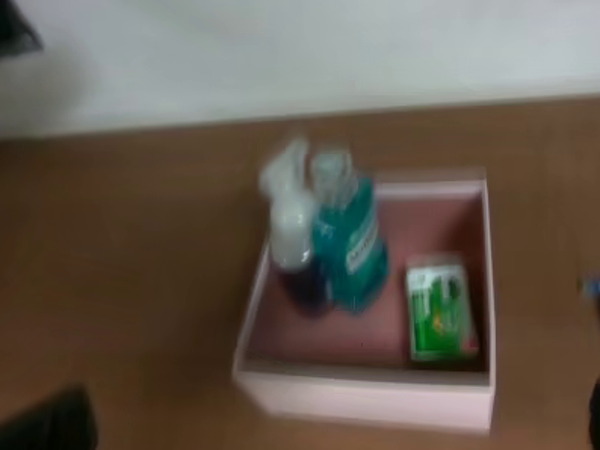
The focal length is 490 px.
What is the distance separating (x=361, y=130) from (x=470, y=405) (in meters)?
0.408

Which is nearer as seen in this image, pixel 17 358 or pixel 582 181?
pixel 582 181

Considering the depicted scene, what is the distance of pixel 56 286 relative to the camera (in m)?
0.618

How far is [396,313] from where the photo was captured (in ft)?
1.537

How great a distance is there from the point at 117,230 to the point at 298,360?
326mm

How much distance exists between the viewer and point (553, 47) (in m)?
0.555

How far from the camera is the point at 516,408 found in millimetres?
389

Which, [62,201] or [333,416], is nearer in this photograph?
[333,416]

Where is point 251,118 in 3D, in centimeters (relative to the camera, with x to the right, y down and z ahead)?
(-7.0, -15.8, 73.5)

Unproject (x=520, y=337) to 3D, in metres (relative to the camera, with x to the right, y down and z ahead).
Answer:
(0.198, 0.101, 0.424)

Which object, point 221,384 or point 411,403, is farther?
point 221,384

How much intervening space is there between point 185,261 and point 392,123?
32.0cm

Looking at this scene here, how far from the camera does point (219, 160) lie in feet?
2.268

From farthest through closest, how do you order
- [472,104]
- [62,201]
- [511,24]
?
[62,201] → [472,104] → [511,24]

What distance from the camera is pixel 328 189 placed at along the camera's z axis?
1.222ft

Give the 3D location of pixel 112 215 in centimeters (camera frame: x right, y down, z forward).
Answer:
(-25.1, -1.3, 67.6)

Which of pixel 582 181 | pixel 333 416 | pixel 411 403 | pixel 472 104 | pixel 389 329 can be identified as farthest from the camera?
pixel 472 104

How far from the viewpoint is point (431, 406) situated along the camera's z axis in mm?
353

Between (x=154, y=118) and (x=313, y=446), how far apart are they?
55.6 cm

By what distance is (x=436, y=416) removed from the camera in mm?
369

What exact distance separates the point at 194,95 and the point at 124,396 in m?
0.425

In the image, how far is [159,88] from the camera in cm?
72.6

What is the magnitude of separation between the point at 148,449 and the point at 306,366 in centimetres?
16.1
